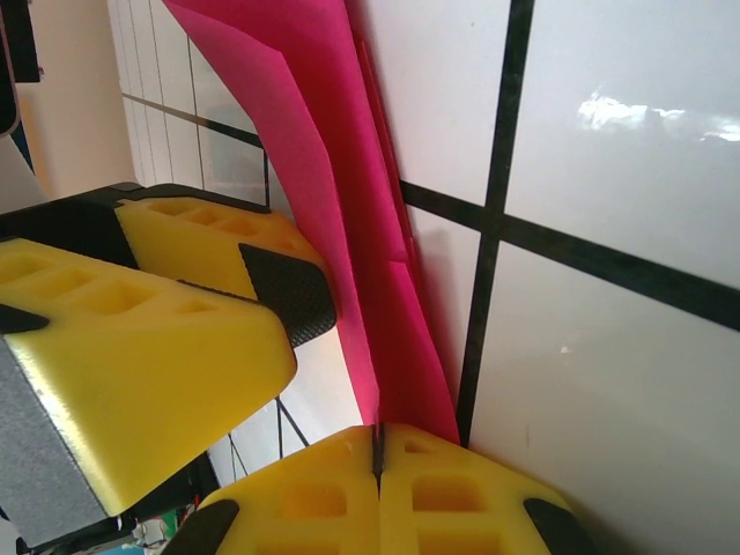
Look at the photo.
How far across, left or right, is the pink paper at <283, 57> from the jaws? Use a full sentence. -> Seen from the wrist camera, the pink paper at <283, 57> is offset from the fingertips by 0.8 in to the left.
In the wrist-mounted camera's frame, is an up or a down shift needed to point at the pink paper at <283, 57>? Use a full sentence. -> For pointing at the pink paper at <283, 57>, the required shift in the wrist image is up.
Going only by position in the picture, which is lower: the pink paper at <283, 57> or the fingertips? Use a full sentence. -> In the picture, the fingertips appear lower than the pink paper at <283, 57>.
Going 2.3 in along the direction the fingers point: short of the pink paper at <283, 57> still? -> Nope
